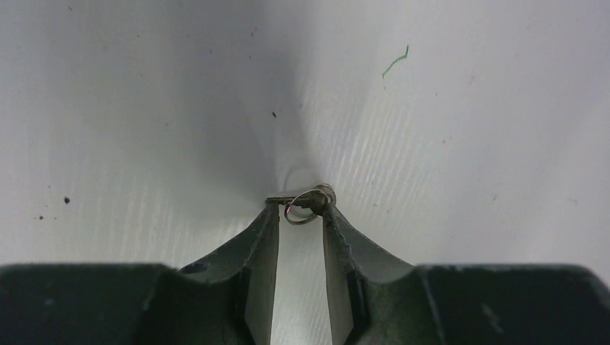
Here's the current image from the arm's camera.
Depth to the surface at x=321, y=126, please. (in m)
0.142 metres
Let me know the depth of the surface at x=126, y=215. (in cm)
13.7 centimetres
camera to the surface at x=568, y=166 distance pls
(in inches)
7.4 inches
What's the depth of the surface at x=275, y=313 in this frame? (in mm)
178 millimetres
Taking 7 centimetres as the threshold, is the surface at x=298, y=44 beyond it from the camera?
yes
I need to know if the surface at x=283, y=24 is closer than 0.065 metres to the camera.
no
